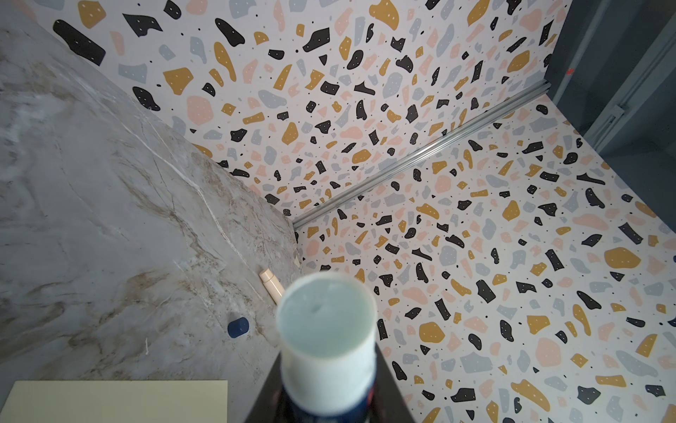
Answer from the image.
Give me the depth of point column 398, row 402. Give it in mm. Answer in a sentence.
Point column 398, row 402 lies at roughly 63 mm from the camera.
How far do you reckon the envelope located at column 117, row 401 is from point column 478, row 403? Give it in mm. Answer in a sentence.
Measured in 3D, the distance from the envelope located at column 117, row 401 to point column 478, row 403 is 720 mm.
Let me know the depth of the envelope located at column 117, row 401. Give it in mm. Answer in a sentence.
Seen from the camera, the envelope located at column 117, row 401 lies at a depth of 233 mm.
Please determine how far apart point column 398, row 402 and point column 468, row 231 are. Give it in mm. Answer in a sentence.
Measured point to point, point column 398, row 402 and point column 468, row 231 are 772 mm apart.
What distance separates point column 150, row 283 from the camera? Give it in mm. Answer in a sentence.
From the lens, point column 150, row 283 is about 312 mm away.
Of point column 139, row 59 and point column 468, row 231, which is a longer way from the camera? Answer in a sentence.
Depth comparison of point column 139, row 59 and point column 468, row 231: the farther is point column 468, row 231.
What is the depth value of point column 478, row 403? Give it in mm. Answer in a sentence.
From where the picture was taken, point column 478, row 403 is about 585 mm away.
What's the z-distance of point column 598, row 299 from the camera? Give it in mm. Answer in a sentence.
From the viewpoint of this photo, point column 598, row 299 is 581 mm away.
